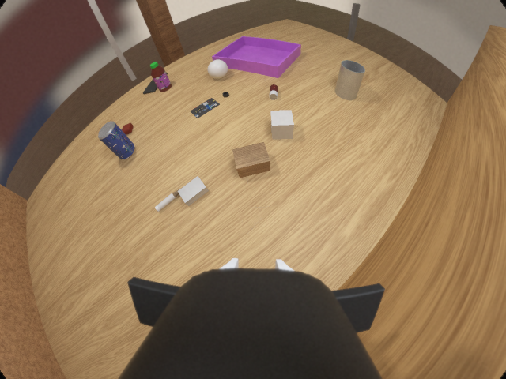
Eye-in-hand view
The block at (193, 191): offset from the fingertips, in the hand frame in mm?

Left by 145 millimeters; up by 18 millimeters; forward by 303 millimeters.

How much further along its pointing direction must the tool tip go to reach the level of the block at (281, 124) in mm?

337 millimeters.

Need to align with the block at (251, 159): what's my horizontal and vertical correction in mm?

Left by 15 millimeters; up by 86 millimeters.

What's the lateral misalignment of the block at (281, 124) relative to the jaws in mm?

Right by 55 millimeters.

